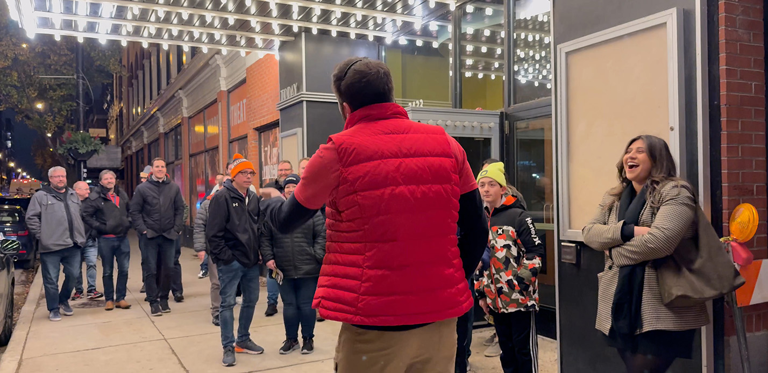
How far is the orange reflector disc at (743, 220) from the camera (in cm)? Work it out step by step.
Endpoints: (743, 203), (743, 242)
Real size ≈ 23.3 cm
Apparent size = 242 - 203 = 39 px
Focal length ≈ 600 px
Distance from the camera = focal length * real size / apparent size = 600 * 23.3 / 39 = 358.5 cm
